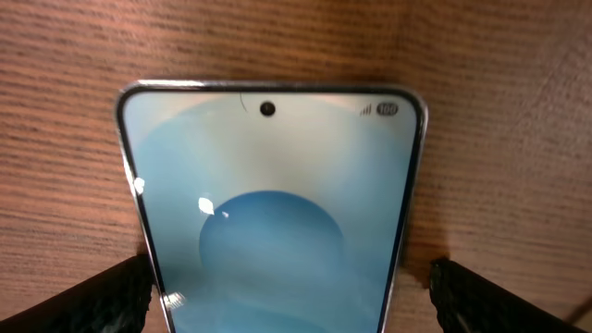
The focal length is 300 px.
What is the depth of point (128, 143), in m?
0.075
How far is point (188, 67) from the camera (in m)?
0.072
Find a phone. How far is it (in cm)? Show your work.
Position in the image: (270, 165)
Edge pixels: (136, 205), (407, 211)
Size in pixels = √((407 − 136)² + (211 − 205)²) = 271 px
Real size ≈ 7.5 cm
Depth = focal length × real size ÷ size in pixels = 300 × 7.5 ÷ 271 = 8.3 cm
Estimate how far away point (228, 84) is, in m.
0.073
